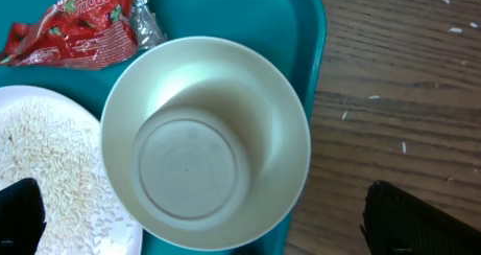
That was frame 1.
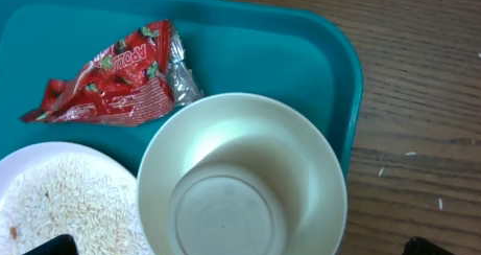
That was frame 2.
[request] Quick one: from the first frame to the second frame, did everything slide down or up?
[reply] down
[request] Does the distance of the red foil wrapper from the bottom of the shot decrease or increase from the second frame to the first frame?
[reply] increase
